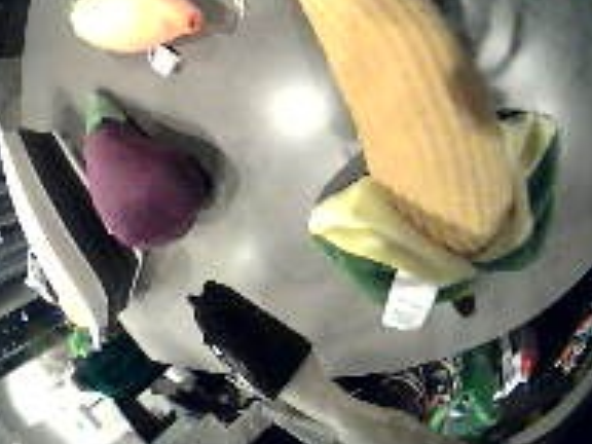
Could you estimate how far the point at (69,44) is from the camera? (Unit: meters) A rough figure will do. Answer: 0.17 m
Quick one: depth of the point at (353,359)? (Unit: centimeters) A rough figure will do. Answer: 22 cm
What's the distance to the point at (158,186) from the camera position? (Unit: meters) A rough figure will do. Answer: 0.13 m
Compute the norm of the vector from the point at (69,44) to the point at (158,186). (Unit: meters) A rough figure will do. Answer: 0.34 m
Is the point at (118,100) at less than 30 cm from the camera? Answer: yes
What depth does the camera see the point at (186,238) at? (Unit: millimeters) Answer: 236 mm
